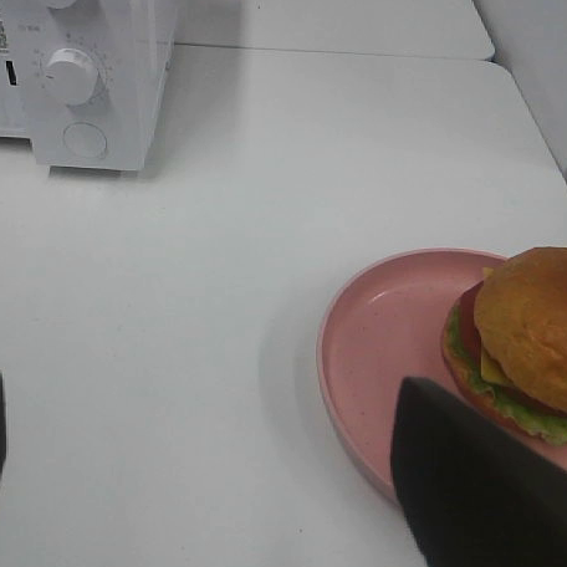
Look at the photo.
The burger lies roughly 10.7 in from the fingertips.
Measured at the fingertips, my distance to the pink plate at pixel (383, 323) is 13.1 in.
